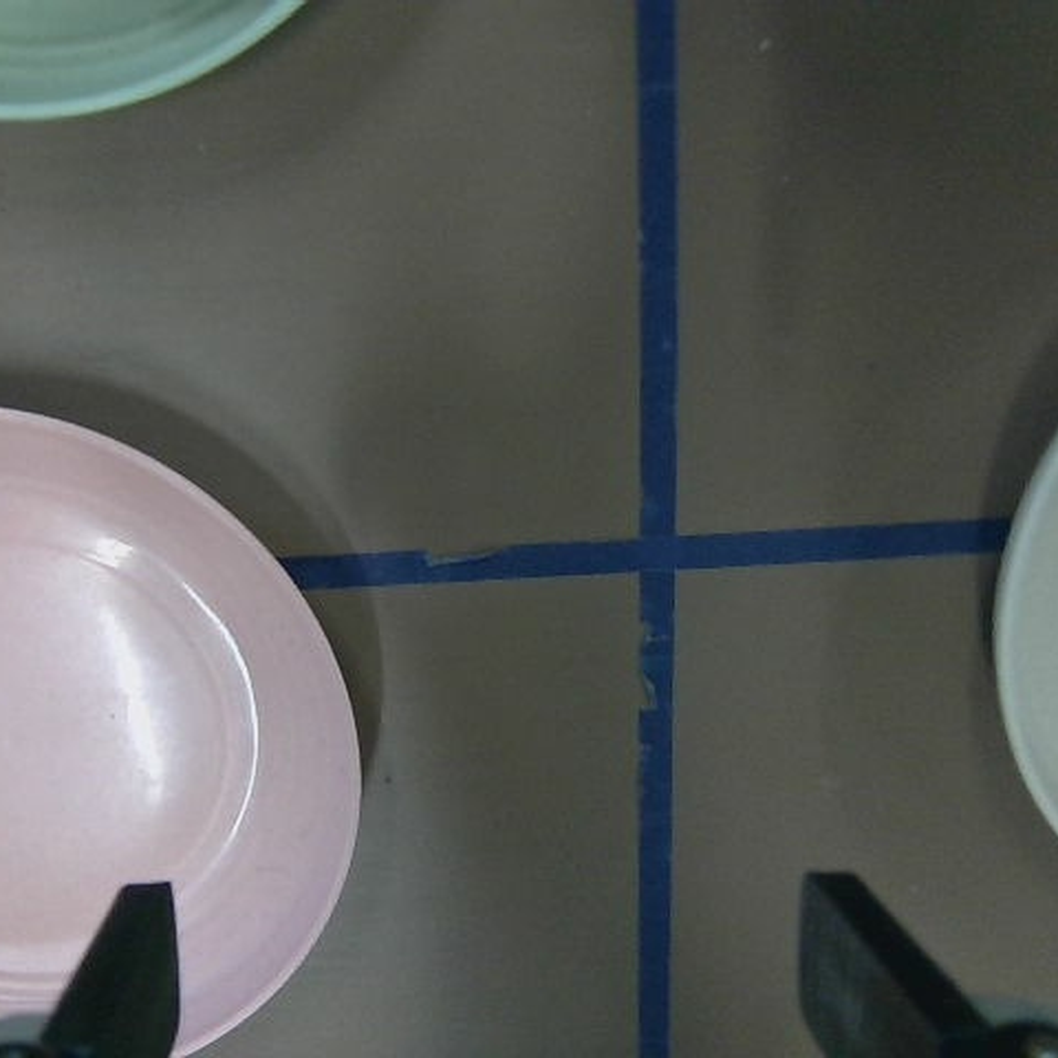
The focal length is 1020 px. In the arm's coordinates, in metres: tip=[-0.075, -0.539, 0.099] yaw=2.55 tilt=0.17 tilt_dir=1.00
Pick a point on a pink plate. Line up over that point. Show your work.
Pink plate: pixel (1, 728)
Going straight down, the gripper lands at: (447, 626)
Gap right in the image ≈ -0.122 m
Gap up in the image ≈ -0.027 m
Image right, in the arm's axes = (cos(yaw), sin(yaw)) = (cos(2.55), sin(2.55)) = (-0.830, 0.558)
Image up, in the arm's axes = (-sin(yaw), cos(yaw)) = (-0.558, -0.830)
Move = gap right × image right + gap up × image up = -0.122 × (-0.830, 0.558) + (-0.027) × (-0.558, -0.830) = (0.116, -0.046) m
Target = tip + move = (-0.075, -0.539) + (0.116, -0.046) = (0.041, -0.585) m
Distance to move = √(0.116² + (-0.046)²) = 0.125 m
Lined up before moving (within 0.02 m)? 0.125 ≥ 0.02, so no
